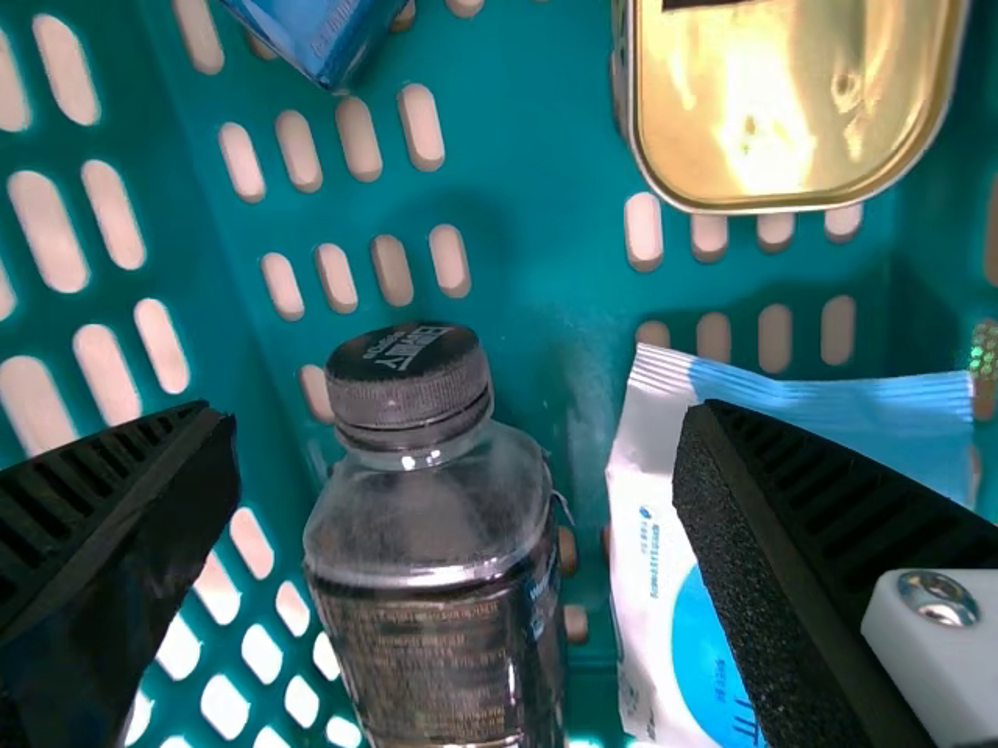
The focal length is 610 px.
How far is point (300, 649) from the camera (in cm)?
20.7
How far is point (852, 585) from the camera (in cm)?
7.1
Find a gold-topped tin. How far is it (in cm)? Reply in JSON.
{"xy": [796, 102], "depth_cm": 10.9}
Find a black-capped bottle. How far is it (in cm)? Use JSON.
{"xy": [429, 532], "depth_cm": 14.4}
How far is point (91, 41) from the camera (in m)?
0.143
